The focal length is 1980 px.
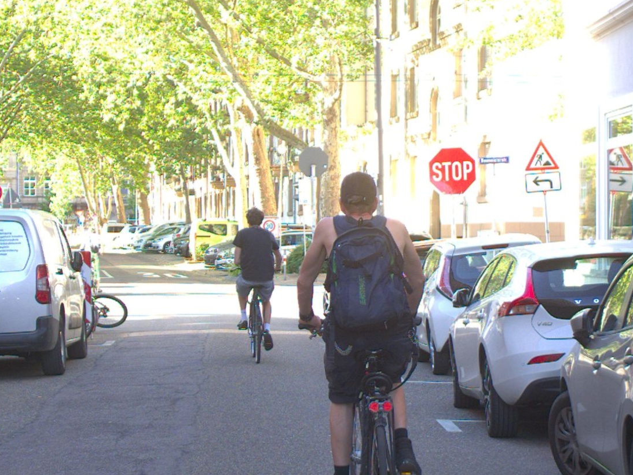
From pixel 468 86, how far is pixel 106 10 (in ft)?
39.7

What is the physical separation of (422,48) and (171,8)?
17182 millimetres

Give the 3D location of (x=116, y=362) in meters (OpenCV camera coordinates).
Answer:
(-2.30, 1.43, 22.74)

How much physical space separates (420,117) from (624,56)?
139 ft

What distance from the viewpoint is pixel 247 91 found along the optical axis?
242ft

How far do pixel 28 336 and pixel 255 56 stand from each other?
55.5m

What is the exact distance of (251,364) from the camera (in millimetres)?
22084

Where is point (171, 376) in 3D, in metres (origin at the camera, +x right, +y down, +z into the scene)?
(-1.48, 1.41, 20.19)

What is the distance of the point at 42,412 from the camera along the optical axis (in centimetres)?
1653

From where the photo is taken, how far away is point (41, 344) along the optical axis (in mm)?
20665

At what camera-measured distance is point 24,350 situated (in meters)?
21.7

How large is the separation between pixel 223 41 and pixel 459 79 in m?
11.2

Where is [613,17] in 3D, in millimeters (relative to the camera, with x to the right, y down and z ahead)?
(4677, -3435, 31412)

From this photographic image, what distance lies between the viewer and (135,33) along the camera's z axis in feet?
204

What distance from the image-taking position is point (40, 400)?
1781cm

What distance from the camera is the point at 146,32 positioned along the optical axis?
57126mm

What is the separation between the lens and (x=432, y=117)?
7046 cm
